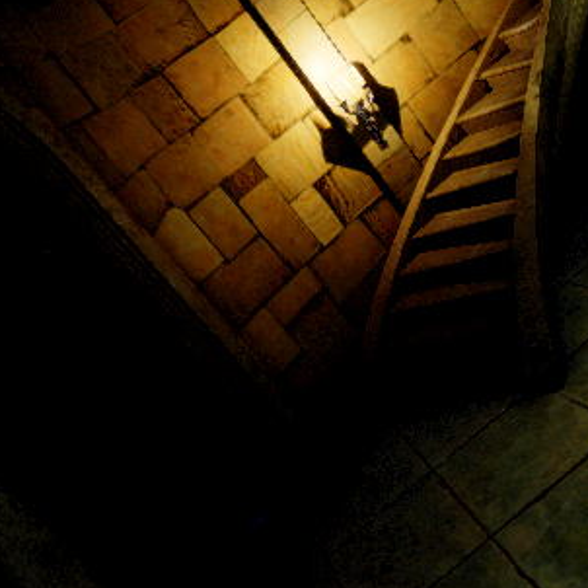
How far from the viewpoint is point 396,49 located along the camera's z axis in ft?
24.5

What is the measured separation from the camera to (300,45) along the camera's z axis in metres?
7.15

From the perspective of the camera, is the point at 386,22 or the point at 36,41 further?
the point at 386,22

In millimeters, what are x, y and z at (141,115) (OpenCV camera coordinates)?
(-1557, -1805, 6506)

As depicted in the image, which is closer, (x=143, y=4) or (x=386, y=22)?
(x=143, y=4)

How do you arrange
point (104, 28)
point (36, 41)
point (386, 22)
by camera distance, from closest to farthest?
point (36, 41) < point (104, 28) < point (386, 22)

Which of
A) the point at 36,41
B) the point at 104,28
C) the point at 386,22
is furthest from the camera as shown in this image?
the point at 386,22

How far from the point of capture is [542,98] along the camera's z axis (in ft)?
16.4

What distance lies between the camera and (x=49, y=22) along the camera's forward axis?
624cm

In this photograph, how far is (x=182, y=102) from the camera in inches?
267

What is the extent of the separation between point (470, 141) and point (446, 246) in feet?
3.83

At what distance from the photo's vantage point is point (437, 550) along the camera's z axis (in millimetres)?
4198

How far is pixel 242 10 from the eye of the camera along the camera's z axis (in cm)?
713

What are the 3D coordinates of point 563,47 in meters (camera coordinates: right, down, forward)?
(2.09, -1.90, 4.93)

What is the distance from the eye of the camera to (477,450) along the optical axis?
485 centimetres

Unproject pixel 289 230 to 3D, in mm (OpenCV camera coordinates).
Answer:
(-49, -700, 7092)

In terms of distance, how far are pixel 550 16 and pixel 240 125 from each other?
3.35 m

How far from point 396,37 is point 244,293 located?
3.53 m

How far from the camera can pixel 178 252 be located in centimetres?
625

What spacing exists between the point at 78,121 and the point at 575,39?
442cm

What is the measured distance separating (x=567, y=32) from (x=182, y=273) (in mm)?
3895

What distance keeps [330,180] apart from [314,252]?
892 mm

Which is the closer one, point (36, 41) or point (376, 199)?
point (36, 41)
